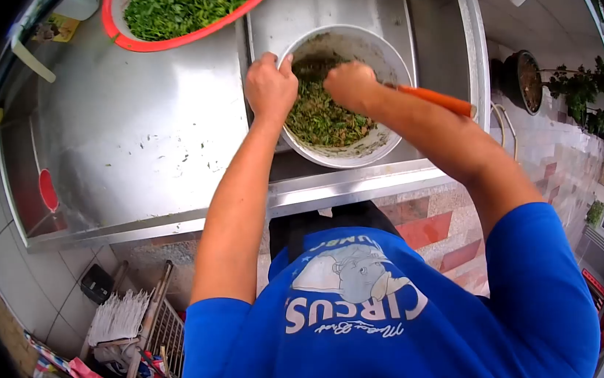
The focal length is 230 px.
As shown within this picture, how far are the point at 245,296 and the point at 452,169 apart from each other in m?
0.303

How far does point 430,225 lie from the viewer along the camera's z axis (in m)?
1.598

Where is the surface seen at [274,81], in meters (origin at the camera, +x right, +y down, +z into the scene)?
(-0.045, -0.171, 0.330)

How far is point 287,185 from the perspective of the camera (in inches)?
20.15

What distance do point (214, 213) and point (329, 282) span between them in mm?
173

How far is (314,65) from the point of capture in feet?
2.079

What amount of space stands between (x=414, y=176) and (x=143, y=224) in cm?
73.0

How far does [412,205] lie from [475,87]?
1169mm

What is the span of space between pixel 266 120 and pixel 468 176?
0.298 metres

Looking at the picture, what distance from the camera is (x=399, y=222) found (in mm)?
1566

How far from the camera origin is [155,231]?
50.5cm

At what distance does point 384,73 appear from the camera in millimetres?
473

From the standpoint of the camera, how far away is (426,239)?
1689 millimetres

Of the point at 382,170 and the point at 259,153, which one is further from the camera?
the point at 382,170

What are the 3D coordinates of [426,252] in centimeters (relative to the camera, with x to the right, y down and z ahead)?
(109.4, 56.0, 171.8)

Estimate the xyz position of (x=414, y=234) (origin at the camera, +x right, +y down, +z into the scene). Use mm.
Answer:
(878, 350, 1584)

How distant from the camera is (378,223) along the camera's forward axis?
0.586 meters

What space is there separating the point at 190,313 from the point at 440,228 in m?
1.976

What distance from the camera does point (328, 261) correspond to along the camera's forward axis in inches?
10.49
